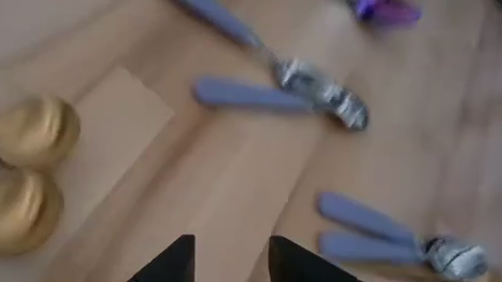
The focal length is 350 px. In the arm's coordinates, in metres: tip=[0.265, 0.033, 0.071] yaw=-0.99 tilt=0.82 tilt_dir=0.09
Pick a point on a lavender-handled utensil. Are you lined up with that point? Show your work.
Lavender-handled utensil: at (456, 258)
Going straight down, the gripper lands at: (152, 279)
Gap right in the picture: about 0.247 m
Gap up in the picture: about 0.025 m
Picture right, in the arm's axes = (cos(yaw), sin(yaw)) = (cos(-0.99), sin(-0.99)) = (0.549, -0.836)
Picture up, in the arm's axes = (-sin(yaw), cos(yaw)) = (0.836, 0.549)
Move = gap right * picture right + gap up * picture up = 0.247 * (0.549, -0.836) + 0.025 * (0.836, 0.549) = (0.157, -0.193) m
Target = tip + move = (0.265, 0.033) + (0.157, -0.193) = (0.422, -0.160) m
Length of the move = sqrt(0.157^2 + (-0.193)^2) = 0.249 m
Lined up (within 0.02 m)? 0.249 >= 0.02, so no
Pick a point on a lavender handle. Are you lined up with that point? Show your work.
Lavender handle: at (339, 209)
Going straight down, the gripper lands at: (152, 279)
Gap right in the picture: about 0.132 m
Gap up in the picture: about 0.054 m
Picture right, in the arm's axes = (cos(yaw), sin(yaw)) = (cos(-0.99), sin(-0.99)) = (0.549, -0.836)
Picture up, in the arm's axes = (-sin(yaw), cos(yaw)) = (0.836, 0.549)
Move = gap right * picture right + gap up * picture up = 0.132 * (0.549, -0.836) + 0.054 * (0.836, 0.549) = (0.118, -0.081) m
Target = tip + move = (0.265, 0.033) + (0.118, -0.081) = (0.383, -0.048) m
Length of the move = sqrt(0.118^2 + (-0.081)^2) = 0.143 m
Lined up (within 0.02 m)? 0.143 >= 0.02, so no
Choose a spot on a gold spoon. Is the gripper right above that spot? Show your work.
Gold spoon: at (16, 205)
Going straight down, the gripper lands at: (152, 279)
Gap right in the picture: about -0.068 m
Gap up in the picture: about 0.028 m
Picture right, in the arm's axes = (cos(yaw), sin(yaw)) = (cos(-0.99), sin(-0.99)) = (0.549, -0.836)
Picture up, in the arm's axes = (-sin(yaw), cos(yaw)) = (0.836, 0.549)
Move = gap right * picture right + gap up * picture up = -0.068 * (0.549, -0.836) + 0.028 * (0.836, 0.549) = (-0.014, 0.072) m
Target = tip + move = (0.265, 0.033) + (-0.014, 0.072) = (0.251, 0.105) m
Length of the move = sqrt((-0.014)^2 + 0.072^2) = 0.073 m
Lined up (within 0.02 m)? 0.073 >= 0.02, so no
